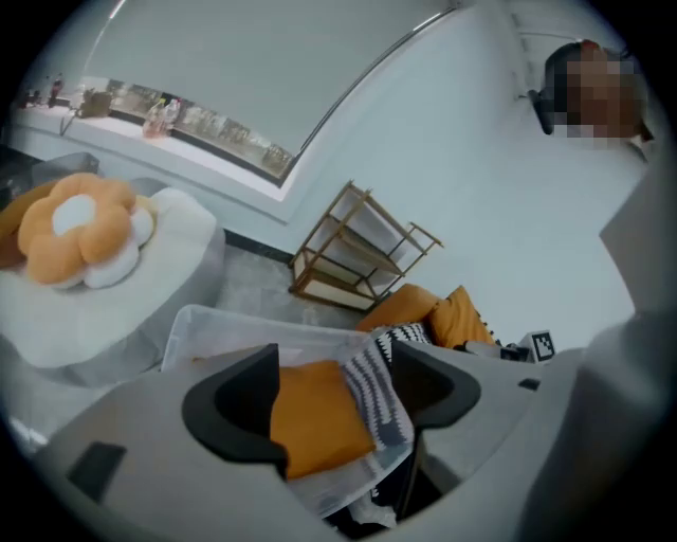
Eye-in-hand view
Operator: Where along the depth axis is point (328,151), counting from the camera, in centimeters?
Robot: I'd estimate 72.5cm.
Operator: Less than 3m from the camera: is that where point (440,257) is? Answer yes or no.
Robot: yes
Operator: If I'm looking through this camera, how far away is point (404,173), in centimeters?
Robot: That's 92.9cm.
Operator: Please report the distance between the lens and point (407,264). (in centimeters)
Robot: Its depth is about 130.0cm.
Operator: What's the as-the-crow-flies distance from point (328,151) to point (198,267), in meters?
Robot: My estimate is 0.776m.
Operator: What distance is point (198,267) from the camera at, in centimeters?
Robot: Around 38.8cm.
